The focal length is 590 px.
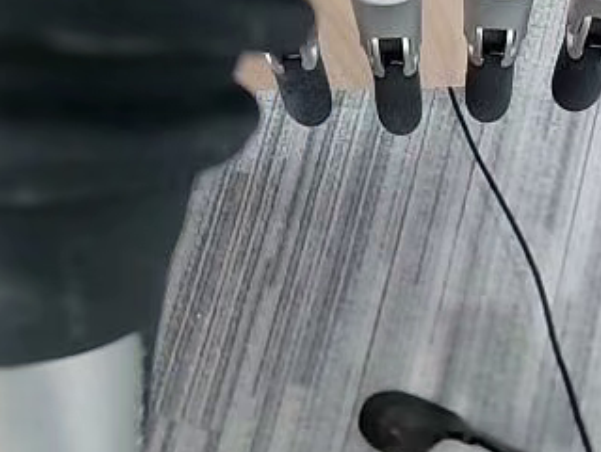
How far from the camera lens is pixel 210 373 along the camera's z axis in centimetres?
66.5

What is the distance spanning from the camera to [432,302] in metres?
0.609

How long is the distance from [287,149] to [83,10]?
646mm

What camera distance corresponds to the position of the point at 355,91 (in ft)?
2.228

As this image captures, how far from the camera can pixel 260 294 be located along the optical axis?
2.184 feet

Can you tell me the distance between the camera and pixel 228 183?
2.312 feet

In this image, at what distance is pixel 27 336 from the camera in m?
0.061

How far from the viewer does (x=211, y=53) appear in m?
0.061

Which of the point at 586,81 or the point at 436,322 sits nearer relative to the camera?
the point at 586,81

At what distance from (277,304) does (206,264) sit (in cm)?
9.7

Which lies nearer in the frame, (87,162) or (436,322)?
(87,162)

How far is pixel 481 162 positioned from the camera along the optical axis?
0.624m

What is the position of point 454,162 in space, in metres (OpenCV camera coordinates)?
(0.167, -0.069, 0.631)

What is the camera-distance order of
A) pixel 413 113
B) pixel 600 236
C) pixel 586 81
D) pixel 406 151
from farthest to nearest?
1. pixel 406 151
2. pixel 600 236
3. pixel 413 113
4. pixel 586 81

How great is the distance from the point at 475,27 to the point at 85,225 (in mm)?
118

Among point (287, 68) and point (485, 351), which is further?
point (485, 351)

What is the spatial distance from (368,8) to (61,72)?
0.106m

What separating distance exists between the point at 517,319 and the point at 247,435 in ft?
1.014

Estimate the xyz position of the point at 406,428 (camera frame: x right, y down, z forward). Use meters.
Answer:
(0.103, 0.199, 0.569)

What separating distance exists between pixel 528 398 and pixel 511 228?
0.172 m

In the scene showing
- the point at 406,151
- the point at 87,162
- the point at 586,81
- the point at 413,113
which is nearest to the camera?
the point at 87,162

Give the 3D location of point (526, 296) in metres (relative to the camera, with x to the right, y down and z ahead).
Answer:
(0.229, 0.072, 0.582)

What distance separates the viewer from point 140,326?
71 mm
